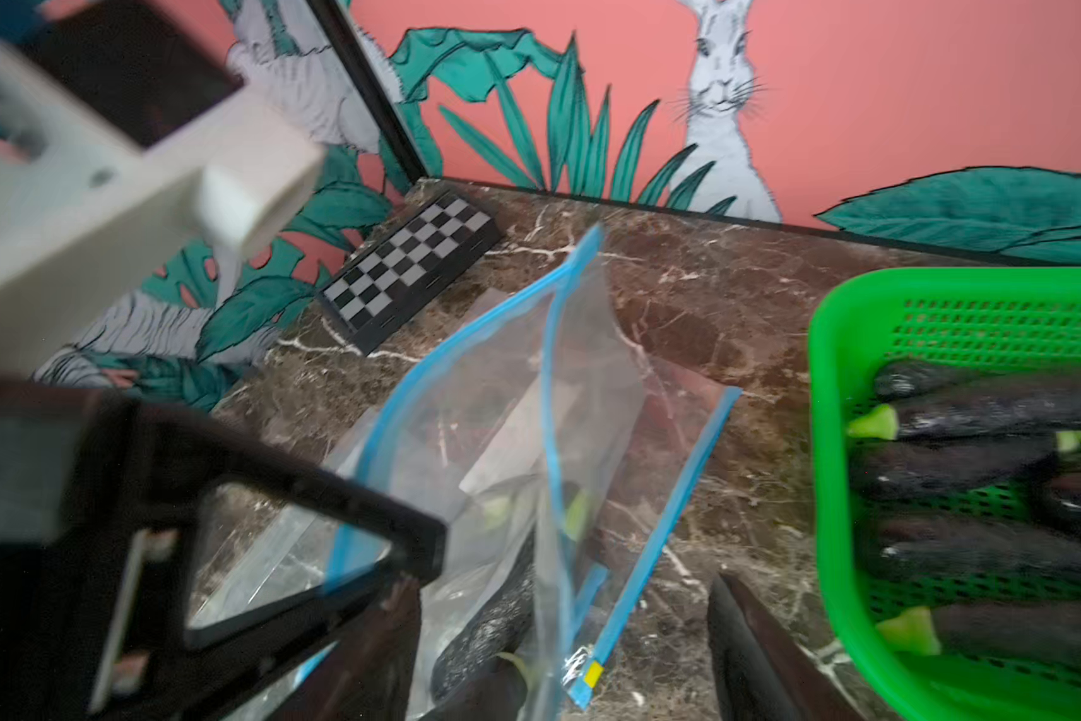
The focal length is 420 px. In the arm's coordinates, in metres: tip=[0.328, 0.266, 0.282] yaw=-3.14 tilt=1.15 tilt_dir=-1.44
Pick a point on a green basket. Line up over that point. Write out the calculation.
Green basket: at (1001, 319)
Going straight down, the gripper lands at: (661, 676)
Error right in the picture ≈ 0.262 m
Error up in the picture ≈ 0.184 m
Picture right, in the arm's axes = (cos(yaw), sin(yaw)) = (cos(-3.14), sin(-3.14)) = (-1.000, -0.002)
Picture up, in the arm's axes = (-sin(yaw), cos(yaw)) = (0.002, -1.000)
Move = error right × picture right + error up × picture up = 0.262 × (-1.000, -0.002) + 0.184 × (0.002, -1.000) = (-0.262, -0.185) m
Target = tip + move = (0.328, 0.266) + (-0.262, -0.185) = (0.066, 0.081) m
Length of the move = √((-0.262)² + (-0.185)²) = 0.321 m
Lined up before the move (within 0.02 m)? 0.321 ≥ 0.02, so no
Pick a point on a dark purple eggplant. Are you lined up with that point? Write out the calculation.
Dark purple eggplant: at (909, 377)
Going straight down, the gripper lands at: (661, 676)
Error right in the picture ≈ 0.209 m
Error up in the picture ≈ 0.168 m
Picture right, in the arm's axes = (cos(yaw), sin(yaw)) = (cos(-3.14), sin(-3.14)) = (-1.000, -0.002)
Picture up, in the arm's axes = (-sin(yaw), cos(yaw)) = (0.002, -1.000)
Move = error right × picture right + error up × picture up = 0.209 × (-1.000, -0.002) + 0.168 × (0.002, -1.000) = (-0.209, -0.168) m
Target = tip + move = (0.328, 0.266) + (-0.209, -0.168) = (0.119, 0.098) m
Length of the move = √((-0.209)² + (-0.168)²) = 0.268 m
Lined up (within 0.02 m)? 0.268 ≥ 0.02, so no
